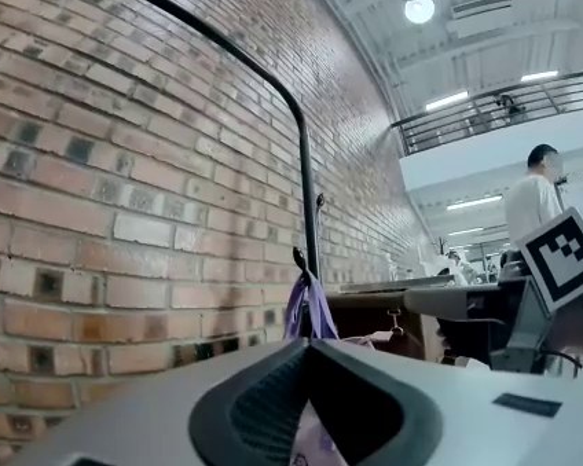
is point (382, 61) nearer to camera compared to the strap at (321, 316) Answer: No
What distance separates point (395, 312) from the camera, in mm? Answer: Close to 427 mm.
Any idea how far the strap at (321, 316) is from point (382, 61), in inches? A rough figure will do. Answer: I'd say 229 in.
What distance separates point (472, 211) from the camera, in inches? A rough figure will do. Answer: Estimated at 150 in.
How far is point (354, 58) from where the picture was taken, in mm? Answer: 2481 mm from the camera.
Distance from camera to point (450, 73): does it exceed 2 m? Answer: Yes
